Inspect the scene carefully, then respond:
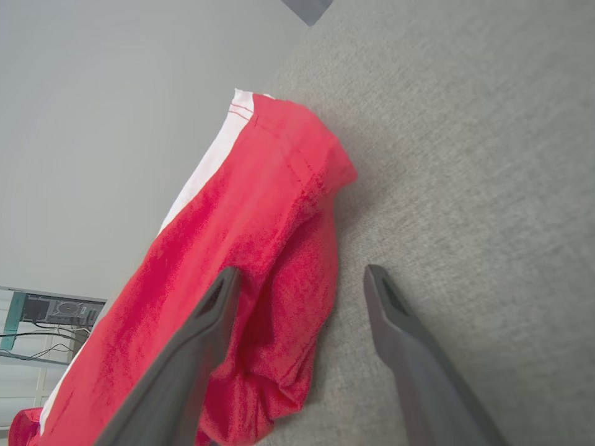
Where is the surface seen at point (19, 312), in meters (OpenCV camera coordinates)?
(-1.179, 0.377, 1.243)

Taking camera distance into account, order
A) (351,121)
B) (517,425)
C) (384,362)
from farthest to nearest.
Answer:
1. (351,121)
2. (384,362)
3. (517,425)

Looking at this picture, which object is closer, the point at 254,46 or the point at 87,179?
the point at 254,46

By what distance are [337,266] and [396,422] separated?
53mm

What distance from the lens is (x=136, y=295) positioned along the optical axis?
0.184 metres

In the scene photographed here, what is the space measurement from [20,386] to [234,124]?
281.9 centimetres

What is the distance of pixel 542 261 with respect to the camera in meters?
0.064

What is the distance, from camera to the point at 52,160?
55.7cm

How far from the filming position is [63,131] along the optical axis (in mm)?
520

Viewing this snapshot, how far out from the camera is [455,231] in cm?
8.1

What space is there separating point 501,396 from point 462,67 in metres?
0.092

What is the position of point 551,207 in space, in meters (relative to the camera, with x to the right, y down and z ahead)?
(0.056, -0.003, 0.066)

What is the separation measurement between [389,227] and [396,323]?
34 millimetres

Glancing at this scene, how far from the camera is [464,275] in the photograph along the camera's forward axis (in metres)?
0.075

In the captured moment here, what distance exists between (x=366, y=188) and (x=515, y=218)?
49 mm

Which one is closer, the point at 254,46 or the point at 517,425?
the point at 517,425

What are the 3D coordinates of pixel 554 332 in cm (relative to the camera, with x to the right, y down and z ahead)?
(5.2, 2.2, 5.8)

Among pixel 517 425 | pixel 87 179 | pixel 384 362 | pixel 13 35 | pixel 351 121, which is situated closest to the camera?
pixel 517 425

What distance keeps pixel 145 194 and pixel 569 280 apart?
0.712 meters

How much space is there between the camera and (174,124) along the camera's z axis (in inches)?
21.60

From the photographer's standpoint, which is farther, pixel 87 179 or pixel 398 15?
pixel 87 179

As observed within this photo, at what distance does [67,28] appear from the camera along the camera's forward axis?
0.413m

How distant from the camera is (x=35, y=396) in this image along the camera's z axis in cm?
197.3
